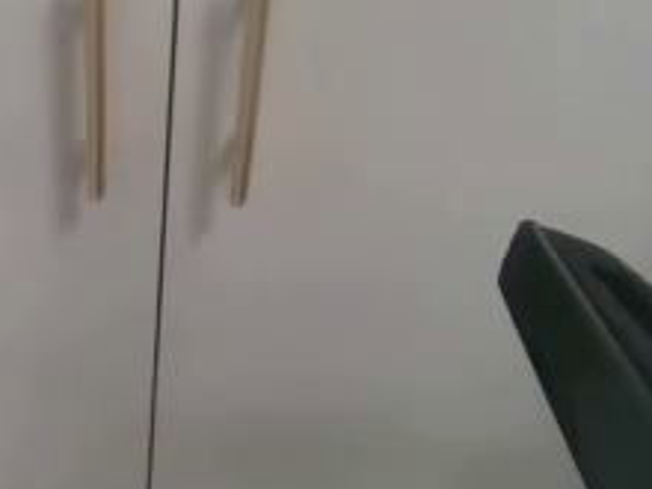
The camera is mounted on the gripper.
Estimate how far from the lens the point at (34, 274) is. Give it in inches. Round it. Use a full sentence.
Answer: In camera coordinates, the point at (34, 274) has a depth of 24 inches.
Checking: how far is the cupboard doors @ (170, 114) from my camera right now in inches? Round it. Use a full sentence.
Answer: The cupboard doors @ (170, 114) have a depth from the camera of 22 inches.
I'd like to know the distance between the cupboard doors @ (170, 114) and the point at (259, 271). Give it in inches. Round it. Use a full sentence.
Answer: The vector from the cupboard doors @ (170, 114) to the point at (259, 271) has a length of 5 inches.
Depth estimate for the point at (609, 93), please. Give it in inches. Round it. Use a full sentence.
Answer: Seen from the camera, the point at (609, 93) lies at a depth of 23 inches.
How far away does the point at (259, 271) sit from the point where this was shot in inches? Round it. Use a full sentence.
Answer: The point at (259, 271) lies at roughly 25 inches from the camera.
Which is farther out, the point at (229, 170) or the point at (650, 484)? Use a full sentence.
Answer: Of the point at (229, 170) and the point at (650, 484), the more remote from the camera is the point at (229, 170).
